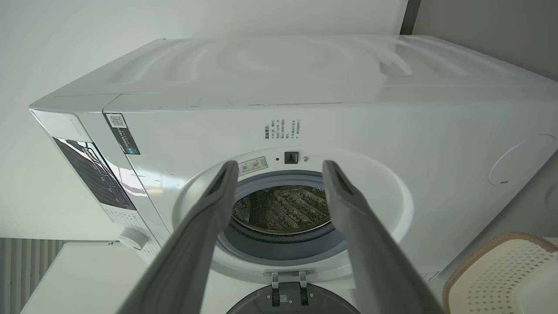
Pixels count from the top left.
Is it point (492, 57) or point (341, 120) that's closer to the camera? -> Point (341, 120).
What is the distance between the camera and point (246, 153)? -> Approximately 0.307 m.
Give the 3D distance separating point (445, 235) and point (246, 153). -> 0.499 m or so.
So which is further, point (68, 13) or point (83, 67)? -> The farther one is point (83, 67).
camera to point (445, 235) distance pls -> It's roughly 0.477 m from the lens.
depth of point (268, 117) -> 0.274 m.
